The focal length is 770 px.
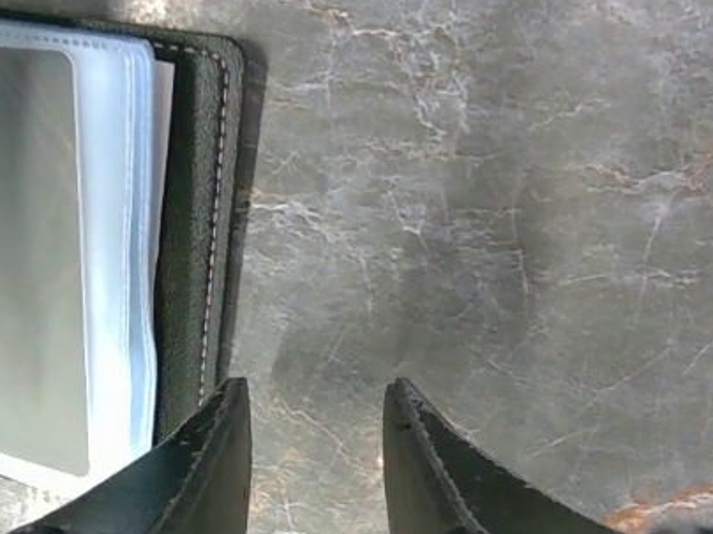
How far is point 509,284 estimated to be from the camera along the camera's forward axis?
154 millimetres

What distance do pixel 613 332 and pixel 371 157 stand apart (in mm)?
60

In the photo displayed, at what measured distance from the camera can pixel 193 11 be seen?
0.15 metres

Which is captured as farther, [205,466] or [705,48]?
[705,48]

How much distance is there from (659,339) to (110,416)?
11.3cm

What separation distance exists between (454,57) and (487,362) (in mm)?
61

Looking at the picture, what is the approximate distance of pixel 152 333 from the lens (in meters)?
0.15

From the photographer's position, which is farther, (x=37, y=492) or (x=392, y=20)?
(x=37, y=492)

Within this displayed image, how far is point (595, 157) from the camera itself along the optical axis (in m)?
0.15

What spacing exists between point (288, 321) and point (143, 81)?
0.184 ft

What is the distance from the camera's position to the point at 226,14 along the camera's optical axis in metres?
0.15

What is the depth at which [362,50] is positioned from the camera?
5.71 inches

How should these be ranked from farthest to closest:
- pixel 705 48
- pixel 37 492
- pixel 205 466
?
pixel 37 492 > pixel 705 48 > pixel 205 466

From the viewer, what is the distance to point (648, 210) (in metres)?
0.15

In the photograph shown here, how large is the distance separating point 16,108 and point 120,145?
0.02 metres

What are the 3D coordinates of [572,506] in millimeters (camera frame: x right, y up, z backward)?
(47, -52, -164)

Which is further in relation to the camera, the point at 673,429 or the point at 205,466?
the point at 673,429

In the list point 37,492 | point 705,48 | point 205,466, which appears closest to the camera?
point 205,466

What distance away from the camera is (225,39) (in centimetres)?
14.6

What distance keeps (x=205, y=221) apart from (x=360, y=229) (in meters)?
0.03

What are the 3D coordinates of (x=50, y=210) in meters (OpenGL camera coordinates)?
(-0.059, 0.011, -0.144)

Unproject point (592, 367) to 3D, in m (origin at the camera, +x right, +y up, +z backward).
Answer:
(0.048, -0.021, -0.156)

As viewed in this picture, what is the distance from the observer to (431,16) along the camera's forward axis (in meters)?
0.14
